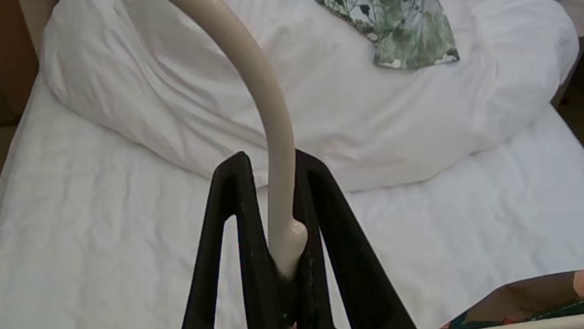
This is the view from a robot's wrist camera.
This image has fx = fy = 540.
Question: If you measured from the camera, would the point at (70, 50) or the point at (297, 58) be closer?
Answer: the point at (297, 58)

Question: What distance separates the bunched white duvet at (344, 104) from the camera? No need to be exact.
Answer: approx. 96 cm

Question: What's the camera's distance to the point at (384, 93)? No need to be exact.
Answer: approx. 96 cm

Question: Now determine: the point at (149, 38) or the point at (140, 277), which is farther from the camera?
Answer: the point at (149, 38)

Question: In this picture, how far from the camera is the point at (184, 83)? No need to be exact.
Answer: approx. 101 cm

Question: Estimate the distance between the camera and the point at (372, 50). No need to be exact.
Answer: approx. 93 cm

